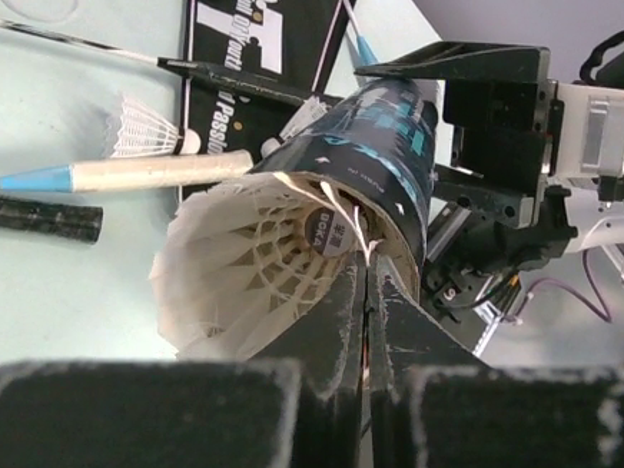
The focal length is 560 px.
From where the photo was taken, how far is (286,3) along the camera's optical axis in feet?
2.179

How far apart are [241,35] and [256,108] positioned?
0.298ft

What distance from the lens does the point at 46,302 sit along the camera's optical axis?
17.89 inches

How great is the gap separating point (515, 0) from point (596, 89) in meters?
0.584

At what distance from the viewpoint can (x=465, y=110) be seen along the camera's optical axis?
38.6 centimetres

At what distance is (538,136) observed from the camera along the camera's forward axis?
0.338 meters

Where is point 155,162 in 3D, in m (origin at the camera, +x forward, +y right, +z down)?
(0.492, -0.133, -0.062)

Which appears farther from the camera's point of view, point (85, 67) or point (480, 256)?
point (480, 256)

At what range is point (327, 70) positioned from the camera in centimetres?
66.9

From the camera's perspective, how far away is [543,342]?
72.9 centimetres

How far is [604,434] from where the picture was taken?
0.031m

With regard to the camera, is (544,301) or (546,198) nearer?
(546,198)

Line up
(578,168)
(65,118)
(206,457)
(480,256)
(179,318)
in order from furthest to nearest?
(480,256) > (65,118) > (578,168) > (179,318) > (206,457)

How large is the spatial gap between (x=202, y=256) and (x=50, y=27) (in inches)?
17.68

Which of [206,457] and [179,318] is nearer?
[206,457]

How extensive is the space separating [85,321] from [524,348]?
1.703ft

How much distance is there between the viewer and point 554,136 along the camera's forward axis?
1.097 feet

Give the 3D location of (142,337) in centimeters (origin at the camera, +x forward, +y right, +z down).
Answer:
(48.3, -13.8, 8.4)

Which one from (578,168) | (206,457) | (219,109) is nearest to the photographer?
(206,457)

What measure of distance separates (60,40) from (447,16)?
1.988ft

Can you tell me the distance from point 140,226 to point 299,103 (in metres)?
0.213

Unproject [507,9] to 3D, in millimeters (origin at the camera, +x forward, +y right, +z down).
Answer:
(804, 297, -343)

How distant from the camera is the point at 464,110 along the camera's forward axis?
0.386 metres
